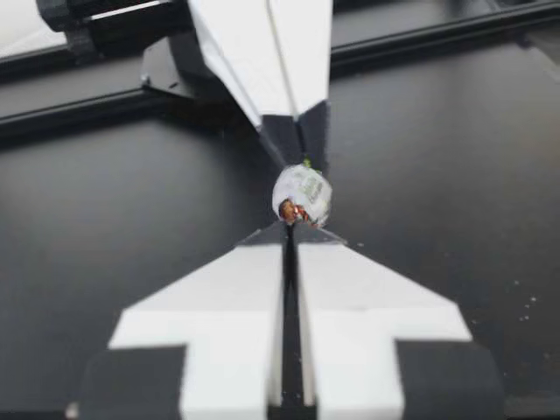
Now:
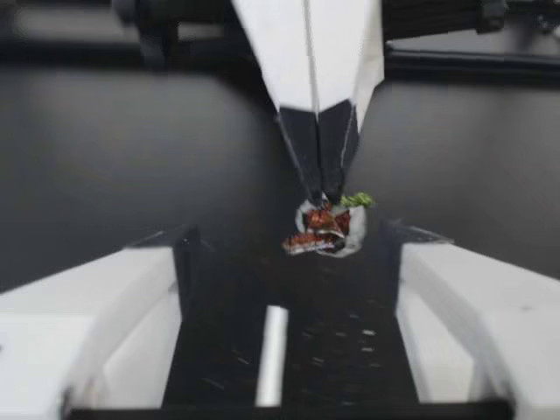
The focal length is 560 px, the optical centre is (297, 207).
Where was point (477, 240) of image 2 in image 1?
[454, 214]
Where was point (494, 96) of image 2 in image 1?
[439, 68]
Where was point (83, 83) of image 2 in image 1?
[33, 163]
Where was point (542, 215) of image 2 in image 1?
[513, 172]
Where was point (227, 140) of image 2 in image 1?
[185, 182]
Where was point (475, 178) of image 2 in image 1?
[438, 153]
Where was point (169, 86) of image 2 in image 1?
[118, 143]
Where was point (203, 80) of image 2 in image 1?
[150, 129]
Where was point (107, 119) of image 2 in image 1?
[63, 193]
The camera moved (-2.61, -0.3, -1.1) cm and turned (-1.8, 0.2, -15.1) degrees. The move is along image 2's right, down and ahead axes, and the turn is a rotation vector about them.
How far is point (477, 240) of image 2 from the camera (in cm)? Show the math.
Match in image 1: (454, 214)
Lens distortion: small
Without the rotation = (454, 214) rotated by (1.8, -0.2, 15.1) degrees = (447, 237)
Parallax in x = 447 - 477 = -30 px
Pixels from centre = 447 - 297 = 150 px
Depth = (focal length × move right - pixels from centre × move ahead) / parallax = (560 × (-2.61) - 150 × (-1.1)) / (-30) = (-1461.6 - (-165)) / (-30) = -1296.6 / (-30) = 43.2 cm
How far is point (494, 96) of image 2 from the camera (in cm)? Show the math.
Match in image 1: (439, 68)
Lens distortion: small
Without the rotation = (439, 68) rotated by (1.8, -0.2, 15.1) degrees = (472, 91)
Parallax in x = 472 - 494 = -22 px
Pixels from centre = 472 - 297 = 175 px
Depth = (focal length × move right - pixels from centre × move ahead) / parallax = (560 × (-2.61) - 175 × (-1.1)) / (-22) = (-1461.6 - (-192.5)) / (-22) = -1269.1 / (-22) = 57.7 cm
